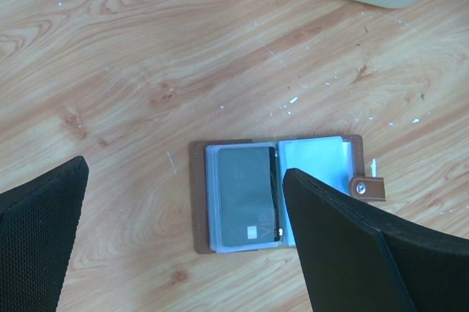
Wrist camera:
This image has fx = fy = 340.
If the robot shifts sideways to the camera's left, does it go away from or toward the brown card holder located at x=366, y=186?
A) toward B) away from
B
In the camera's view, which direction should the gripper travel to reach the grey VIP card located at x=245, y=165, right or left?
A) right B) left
A
